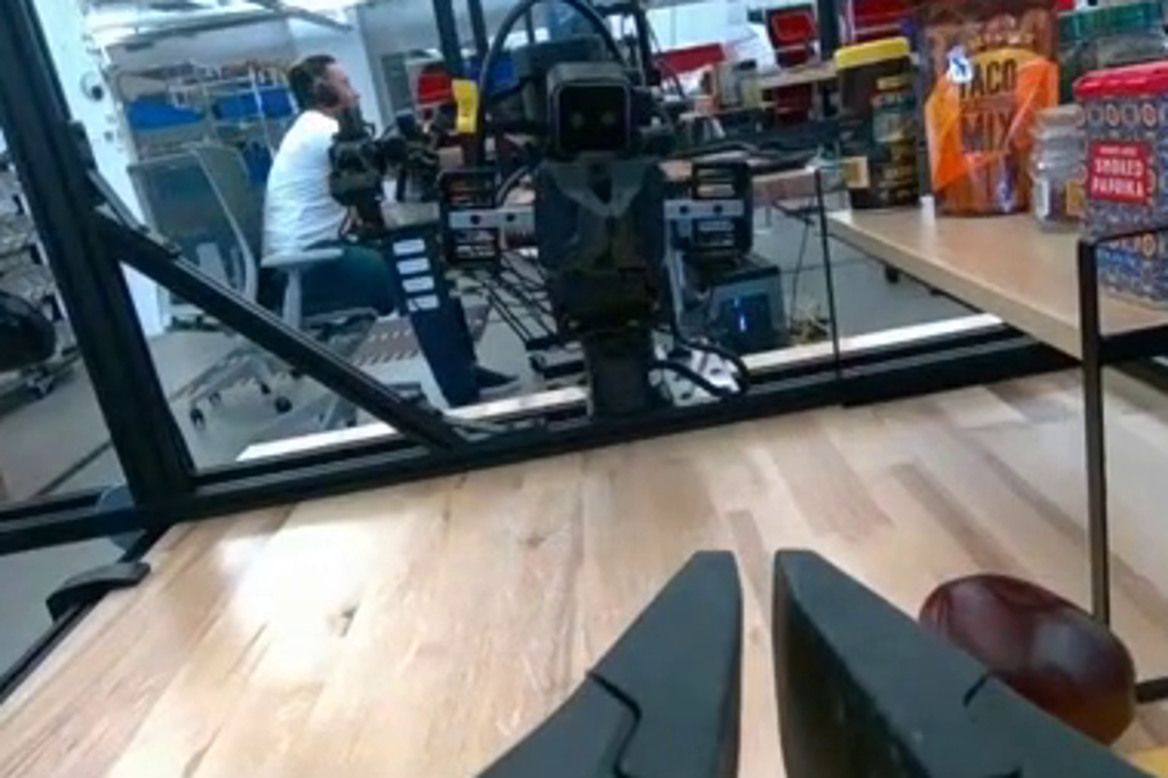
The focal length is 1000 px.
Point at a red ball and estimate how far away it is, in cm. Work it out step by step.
Position in the image: (1031, 638)
Opposite edges: (945, 582), (1132, 706)
Apparent span = sqrt((1132 - 945)**2 + (706 - 582)**2) = 224 px
Physical span ~ 7.3 cm
Distance from the camera = focal length * physical span / apparent span = 1000 * 7.3 / 224 = 32.6 cm
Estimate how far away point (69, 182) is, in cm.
64.7
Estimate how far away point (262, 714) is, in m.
0.450
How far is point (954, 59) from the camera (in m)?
0.639
